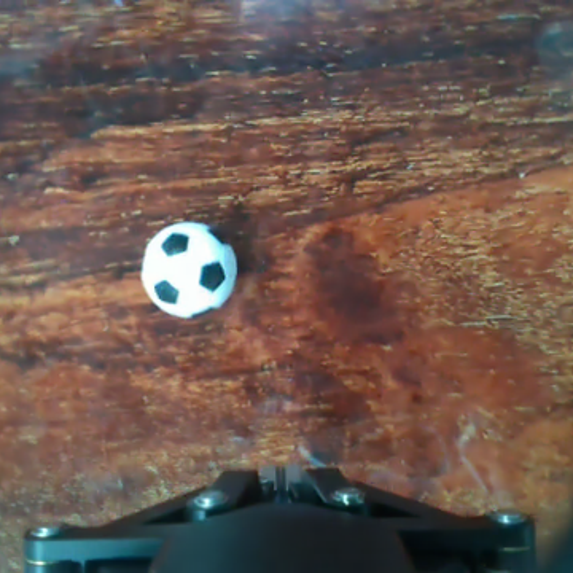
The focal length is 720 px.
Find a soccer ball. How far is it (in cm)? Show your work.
Location: (190, 268)
Edge pixels: (142, 270), (236, 270)
Span in the image = 236 − 142 = 94 px
Actual span ≈ 3.4 cm
Depth = focal length × actual span / span in the image = 720 × 3.4 / 94 = 26.0 cm
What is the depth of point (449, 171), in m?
0.291
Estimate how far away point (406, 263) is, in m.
0.293
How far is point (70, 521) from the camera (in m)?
0.295
